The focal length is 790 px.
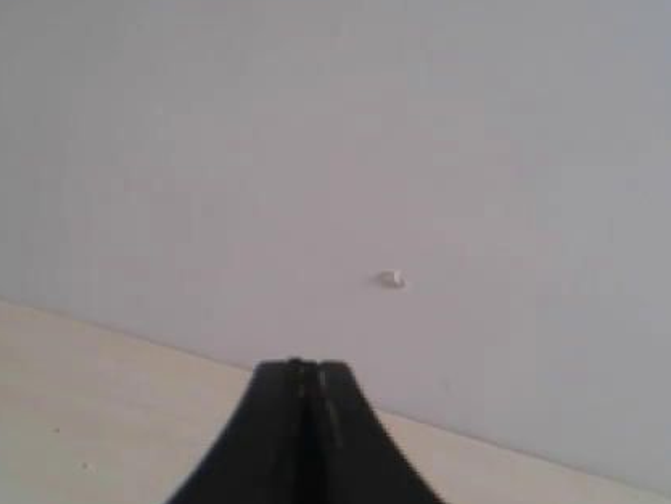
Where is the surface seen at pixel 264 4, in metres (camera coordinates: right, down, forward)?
(-0.052, -0.184, 0.577)

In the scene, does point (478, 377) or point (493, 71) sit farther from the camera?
point (478, 377)

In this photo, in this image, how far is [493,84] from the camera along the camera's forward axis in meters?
0.610

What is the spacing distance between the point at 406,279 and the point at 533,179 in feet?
0.437

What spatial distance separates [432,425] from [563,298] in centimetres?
16.6

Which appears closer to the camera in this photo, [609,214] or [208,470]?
[208,470]

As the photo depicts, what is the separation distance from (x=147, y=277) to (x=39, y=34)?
0.703 feet

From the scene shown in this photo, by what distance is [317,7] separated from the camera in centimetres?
57.9

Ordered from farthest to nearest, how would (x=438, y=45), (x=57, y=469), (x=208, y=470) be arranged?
(x=438, y=45) > (x=57, y=469) > (x=208, y=470)

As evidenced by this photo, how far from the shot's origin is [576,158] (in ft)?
2.091

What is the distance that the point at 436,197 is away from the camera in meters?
0.649

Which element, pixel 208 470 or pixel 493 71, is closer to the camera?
pixel 208 470

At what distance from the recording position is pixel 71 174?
62.9 centimetres

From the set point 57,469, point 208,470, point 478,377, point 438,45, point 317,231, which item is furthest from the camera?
point 478,377

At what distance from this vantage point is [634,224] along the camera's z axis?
0.663m

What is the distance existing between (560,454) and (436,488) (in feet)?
0.543

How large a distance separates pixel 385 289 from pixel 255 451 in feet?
1.957

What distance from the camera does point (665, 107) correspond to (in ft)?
2.038

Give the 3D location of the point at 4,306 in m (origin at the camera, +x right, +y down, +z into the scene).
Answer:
(-0.279, 0.046, 0.661)

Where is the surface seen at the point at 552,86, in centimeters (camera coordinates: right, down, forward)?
(16.6, -12.8, 61.2)

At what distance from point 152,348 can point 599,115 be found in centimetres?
41.5

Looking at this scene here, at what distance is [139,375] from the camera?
640 millimetres

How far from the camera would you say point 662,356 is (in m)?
0.715
